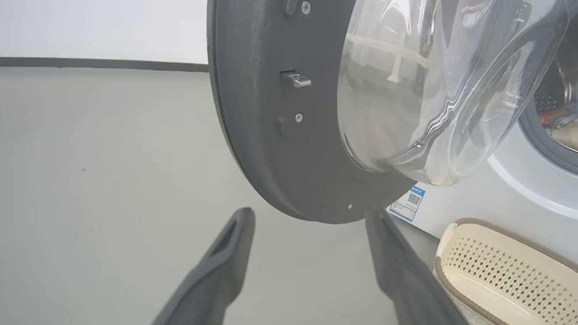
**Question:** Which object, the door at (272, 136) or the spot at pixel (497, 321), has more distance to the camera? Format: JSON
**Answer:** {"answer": "spot at pixel (497, 321)"}

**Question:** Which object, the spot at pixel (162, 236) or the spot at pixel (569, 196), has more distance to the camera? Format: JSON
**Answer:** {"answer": "spot at pixel (162, 236)"}

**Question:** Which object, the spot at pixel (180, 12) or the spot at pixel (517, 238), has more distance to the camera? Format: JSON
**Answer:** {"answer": "spot at pixel (180, 12)"}

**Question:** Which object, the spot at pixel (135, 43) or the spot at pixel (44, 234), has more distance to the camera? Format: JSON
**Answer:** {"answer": "spot at pixel (135, 43)"}

